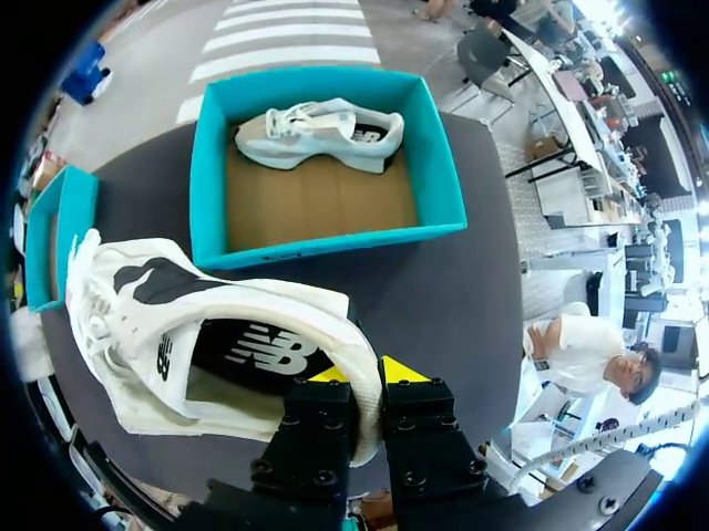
### How far is the shoebox at pixel [438, 166] from where the picture was taken?
[A] 24.4 cm
[B] 34.5 cm
[B] 34.5 cm

### What's the range from the camera to point [305, 357]?
[A] 7.6 cm
[B] 12.5 cm
[B] 12.5 cm

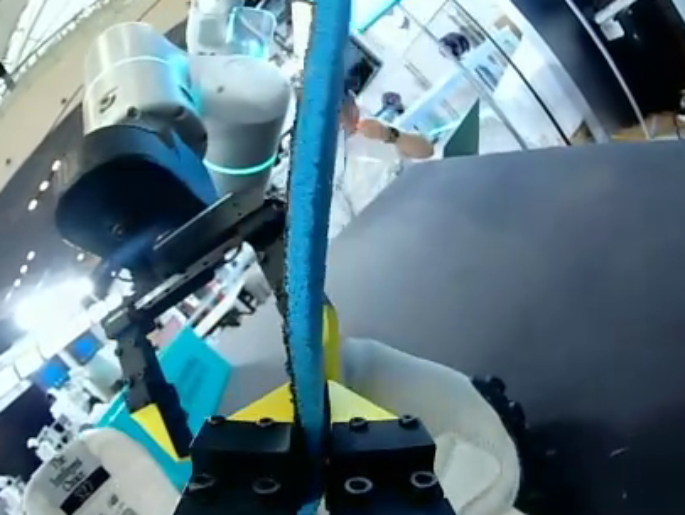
### How far is the insole at pixel [318, 137] from where the picture was taken?
[A] 9.3 cm
[B] 6.1 cm
[B] 6.1 cm

### What's the range from the camera to point [100, 495]?
[A] 6.3 cm
[B] 12.1 cm
[C] 45.5 cm
[D] 23.5 cm
[B] 12.1 cm

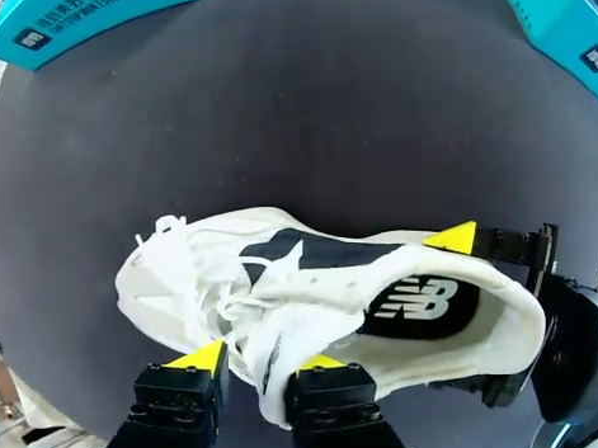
### How far is point [152, 267] from where the picture was taken?
[A] 28.9 cm
[B] 15.7 cm
[B] 15.7 cm

### What's the range from the camera to point [377, 237]?
[A] 20.0 cm
[B] 41.9 cm
[A] 20.0 cm

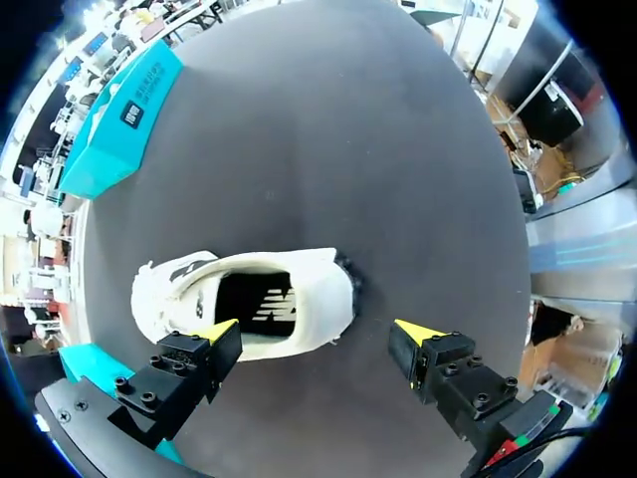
### How far is the insole at pixel [270, 304] from where the picture was taken?
[A] 26.3 cm
[B] 18.0 cm
[B] 18.0 cm

### What's the range from the camera to point [382, 370]?
[A] 19.5 cm
[B] 10.0 cm
[A] 19.5 cm

